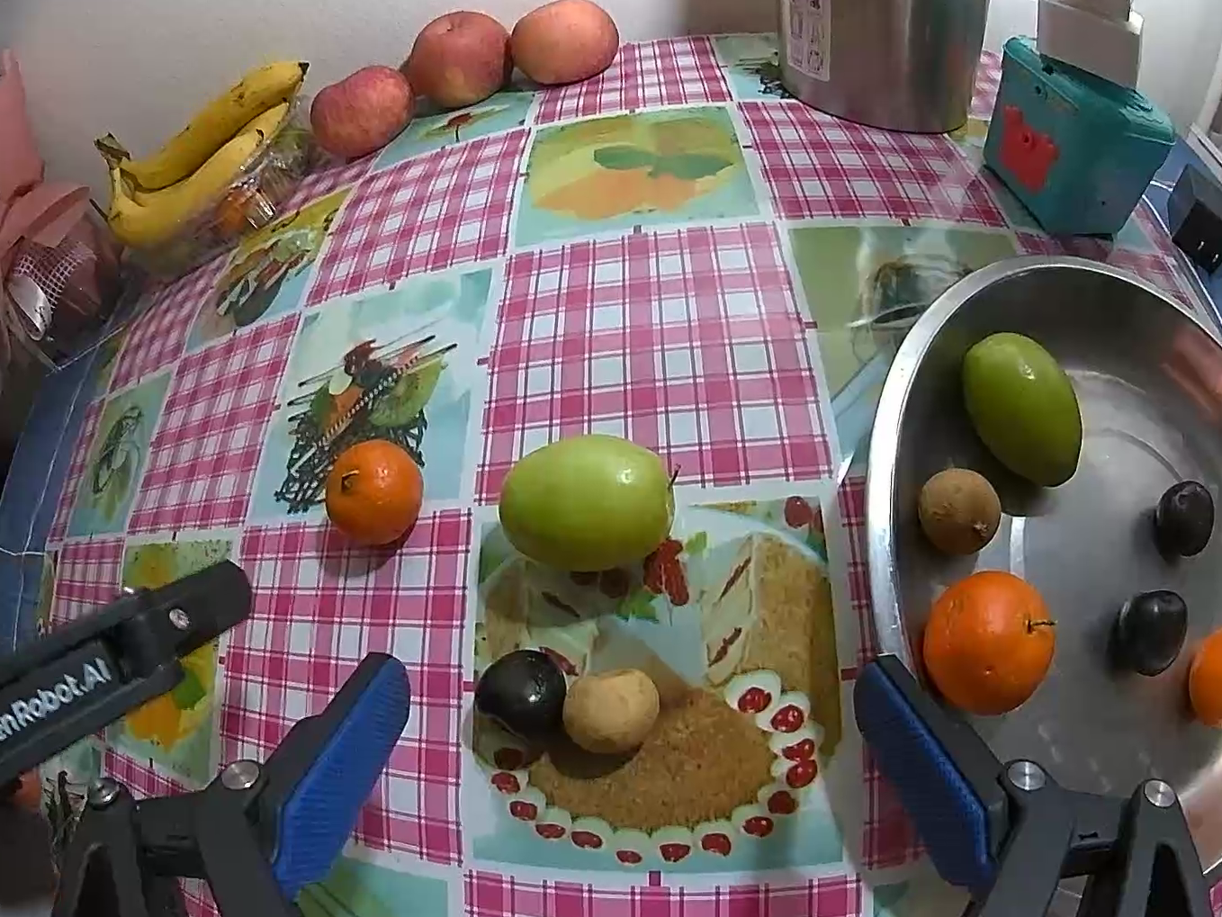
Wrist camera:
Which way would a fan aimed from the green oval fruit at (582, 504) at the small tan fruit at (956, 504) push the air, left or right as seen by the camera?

right

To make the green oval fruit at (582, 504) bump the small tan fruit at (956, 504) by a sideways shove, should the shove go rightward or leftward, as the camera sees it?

rightward

